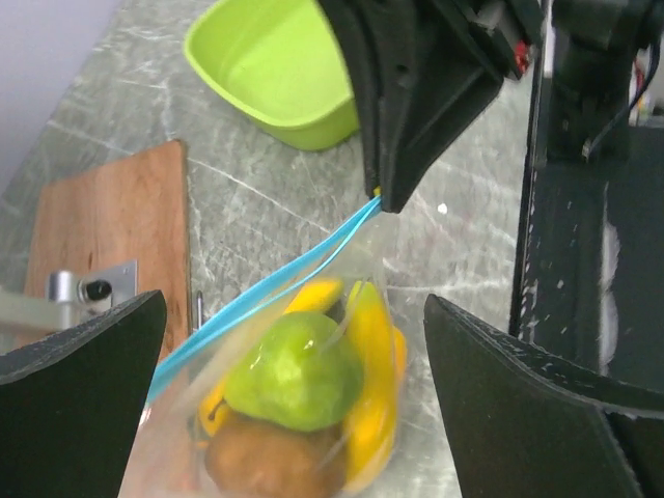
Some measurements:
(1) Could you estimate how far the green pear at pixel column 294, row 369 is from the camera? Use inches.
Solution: 10.2
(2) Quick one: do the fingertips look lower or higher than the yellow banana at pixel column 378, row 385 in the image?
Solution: Higher.
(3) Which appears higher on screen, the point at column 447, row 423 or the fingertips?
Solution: The fingertips.
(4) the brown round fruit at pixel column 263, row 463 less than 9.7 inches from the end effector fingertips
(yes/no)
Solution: Yes.
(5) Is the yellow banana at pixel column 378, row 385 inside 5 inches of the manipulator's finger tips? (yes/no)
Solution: No.
